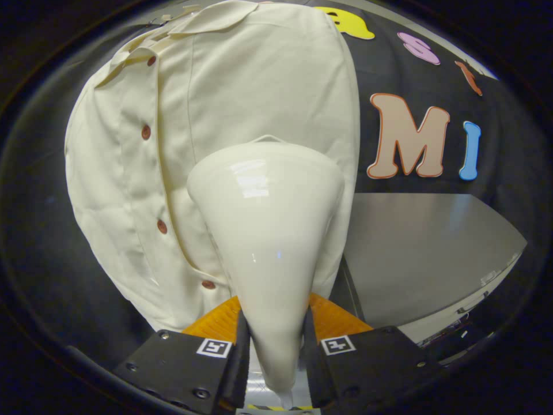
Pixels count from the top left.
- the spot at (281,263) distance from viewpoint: 0.096 m.
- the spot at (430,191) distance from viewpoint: 0.475 m.
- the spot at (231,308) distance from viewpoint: 0.106 m.
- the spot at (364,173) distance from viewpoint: 0.454 m.
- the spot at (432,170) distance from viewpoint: 0.436 m.
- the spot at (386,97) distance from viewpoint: 0.336 m.
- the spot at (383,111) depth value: 0.356 m.
